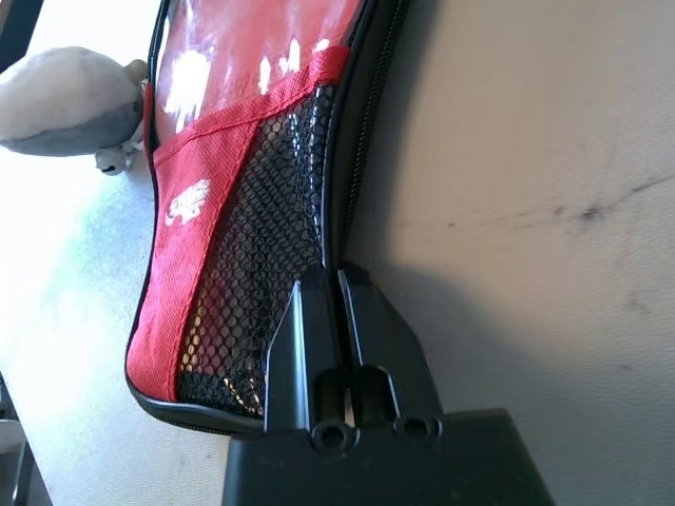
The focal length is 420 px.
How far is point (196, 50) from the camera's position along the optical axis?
0.690ft

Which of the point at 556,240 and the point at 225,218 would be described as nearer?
the point at 556,240

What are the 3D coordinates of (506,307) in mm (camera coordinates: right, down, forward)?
(47, 15, 110)

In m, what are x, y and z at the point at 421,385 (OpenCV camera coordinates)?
(0.018, 0.026, 0.082)

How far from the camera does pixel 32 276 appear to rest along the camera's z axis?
1.094 ft

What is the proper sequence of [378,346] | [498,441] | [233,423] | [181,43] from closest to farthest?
[498,441]
[378,346]
[233,423]
[181,43]

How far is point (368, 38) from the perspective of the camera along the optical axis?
0.430ft

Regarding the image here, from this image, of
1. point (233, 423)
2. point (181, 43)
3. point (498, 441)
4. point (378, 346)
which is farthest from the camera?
point (181, 43)

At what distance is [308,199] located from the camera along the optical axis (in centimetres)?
13.3

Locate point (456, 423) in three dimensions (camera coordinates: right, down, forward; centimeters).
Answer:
(1.9, 2.6, 6.3)

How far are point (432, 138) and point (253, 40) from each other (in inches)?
3.84

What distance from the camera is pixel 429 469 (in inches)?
2.27

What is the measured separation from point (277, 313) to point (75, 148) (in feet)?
0.629

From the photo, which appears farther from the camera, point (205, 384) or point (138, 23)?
point (138, 23)

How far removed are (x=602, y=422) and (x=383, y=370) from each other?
0.174ft

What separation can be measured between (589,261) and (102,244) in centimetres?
27.4

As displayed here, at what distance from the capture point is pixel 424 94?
138 mm

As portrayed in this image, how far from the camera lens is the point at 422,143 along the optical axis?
13.5cm

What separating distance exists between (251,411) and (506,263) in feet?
0.289

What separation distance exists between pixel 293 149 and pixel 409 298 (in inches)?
2.49

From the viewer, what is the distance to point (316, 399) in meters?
0.083

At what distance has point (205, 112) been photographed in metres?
0.191

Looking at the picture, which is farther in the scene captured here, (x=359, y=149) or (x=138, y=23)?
(x=138, y=23)
